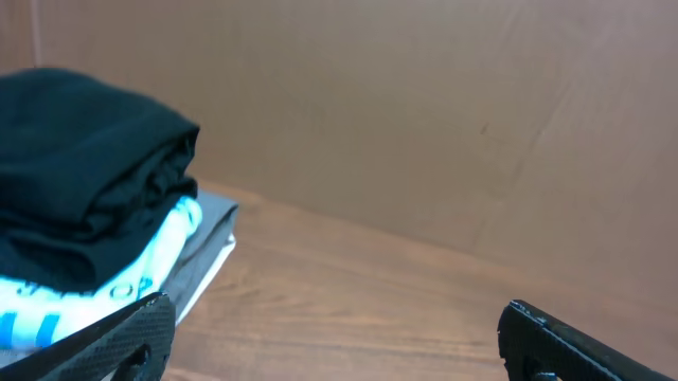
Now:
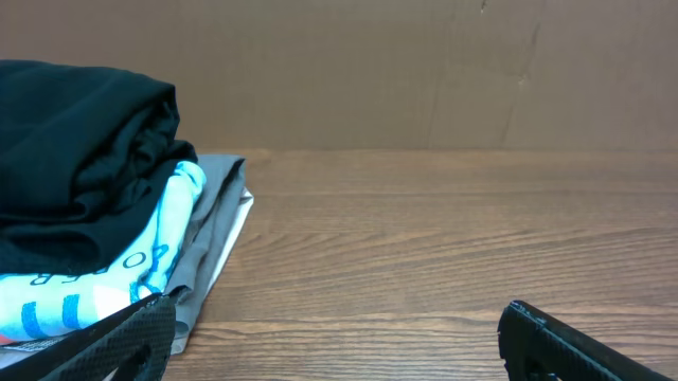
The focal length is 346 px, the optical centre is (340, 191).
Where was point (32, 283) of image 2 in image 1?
[19, 291]
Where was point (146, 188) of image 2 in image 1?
[149, 219]
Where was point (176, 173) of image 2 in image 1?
[177, 207]
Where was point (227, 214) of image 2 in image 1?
[209, 255]
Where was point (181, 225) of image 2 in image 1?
[169, 262]
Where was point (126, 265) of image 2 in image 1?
[113, 293]
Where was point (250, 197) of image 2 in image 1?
[233, 241]
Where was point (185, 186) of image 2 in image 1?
[183, 223]
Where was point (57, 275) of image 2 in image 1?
[44, 288]
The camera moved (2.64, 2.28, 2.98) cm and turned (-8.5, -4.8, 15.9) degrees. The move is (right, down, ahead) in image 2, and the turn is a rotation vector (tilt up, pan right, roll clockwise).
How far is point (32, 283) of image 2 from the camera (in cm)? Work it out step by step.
Same point in image 1: (19, 291)
Lens distortion: small
Corrected for the turn = (19, 291) rotated by (8.5, 4.8, -15.9) degrees = (109, 304)
Parallax in x = 109 - 32 = 77 px
Pixels from centre = 109 - 340 = -231 px
Depth = (focal length × move right - pixels from centre × move ahead) / parallax = (346 × 2.64 - (-231) × 2.98) / 77 = (913.44 - (-688.38)) / 77 = 1601.82 / 77 = 20.8 cm
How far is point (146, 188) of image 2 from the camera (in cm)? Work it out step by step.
Same point in image 1: (149, 219)
Lens distortion: small
Corrected for the turn = (149, 219) rotated by (8.5, 4.8, -15.9) degrees = (194, 213)
Parallax in x = 194 - 146 = 48 px
Pixels from centre = 194 - 340 = -146 px
Depth = (focal length × move right - pixels from centre × move ahead) / parallax = (346 × 2.64 - (-146) × 2.98) / 48 = (913.44 - (-435.08)) / 48 = 1348.52 / 48 = 28.1 cm
